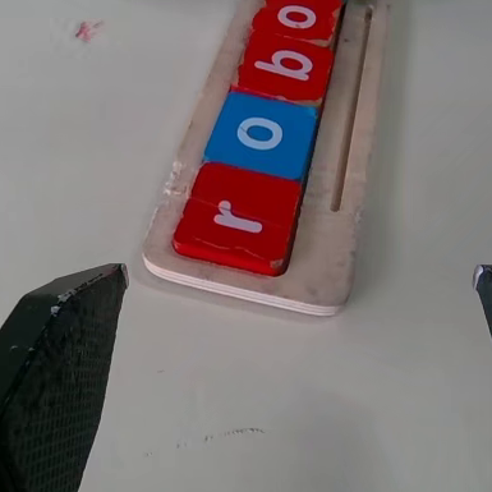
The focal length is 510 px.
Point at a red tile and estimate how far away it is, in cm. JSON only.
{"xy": [238, 216], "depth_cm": 14.1}
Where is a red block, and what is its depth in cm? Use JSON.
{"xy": [295, 13], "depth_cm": 18.6}
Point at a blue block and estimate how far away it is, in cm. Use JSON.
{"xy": [261, 134], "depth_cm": 15.5}
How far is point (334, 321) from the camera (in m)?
0.14
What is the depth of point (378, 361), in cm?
13.2
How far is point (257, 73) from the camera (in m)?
0.17
